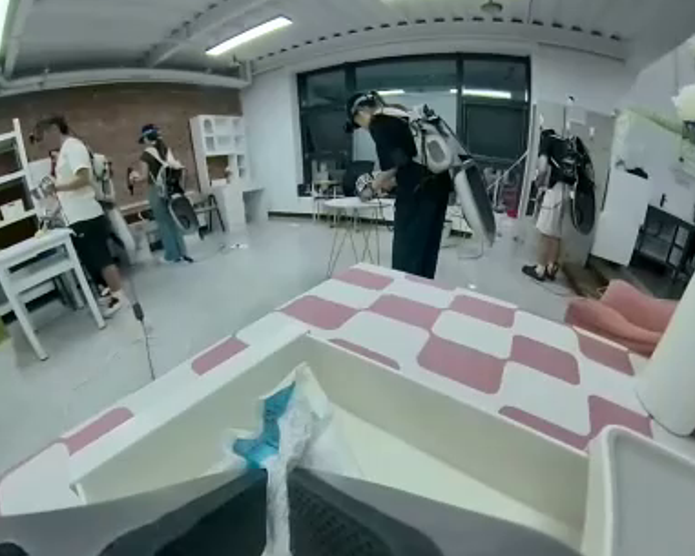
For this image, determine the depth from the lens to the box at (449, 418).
approximately 14.7 cm
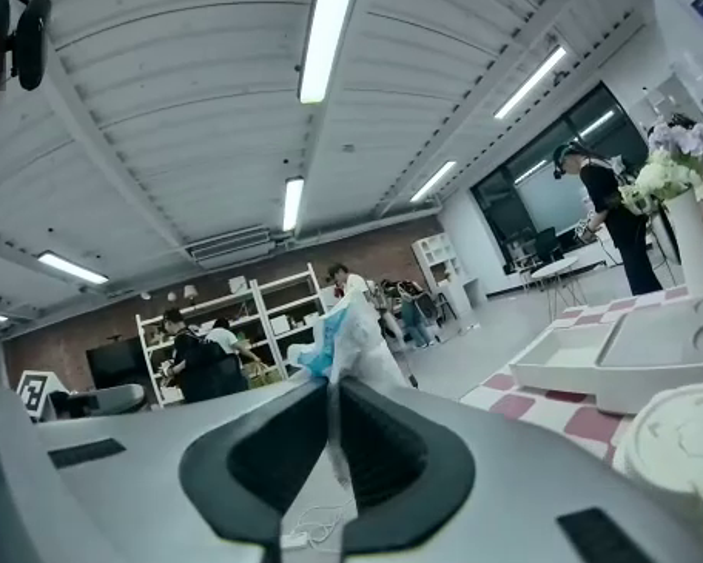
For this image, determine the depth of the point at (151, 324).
approximately 321.9 cm
